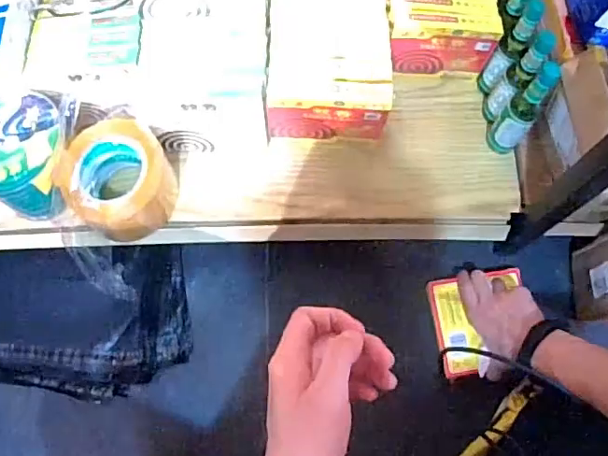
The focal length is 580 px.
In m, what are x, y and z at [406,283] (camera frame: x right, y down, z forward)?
(0.141, 0.075, 0.782)

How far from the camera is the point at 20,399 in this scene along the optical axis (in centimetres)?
73.9

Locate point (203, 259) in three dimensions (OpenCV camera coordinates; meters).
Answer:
(-0.135, 0.041, 0.767)

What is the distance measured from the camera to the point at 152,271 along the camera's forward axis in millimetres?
759

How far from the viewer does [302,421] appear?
12.83 inches

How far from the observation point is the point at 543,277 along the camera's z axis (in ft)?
2.569

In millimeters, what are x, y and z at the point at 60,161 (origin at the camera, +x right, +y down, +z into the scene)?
(-273, -79, 605)

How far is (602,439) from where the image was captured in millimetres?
577

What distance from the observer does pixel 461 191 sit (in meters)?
0.718

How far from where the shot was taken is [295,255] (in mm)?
782

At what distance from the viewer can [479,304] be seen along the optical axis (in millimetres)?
705

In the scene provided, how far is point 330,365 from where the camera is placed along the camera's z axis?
34.4 cm

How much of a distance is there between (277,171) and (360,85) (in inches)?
6.59
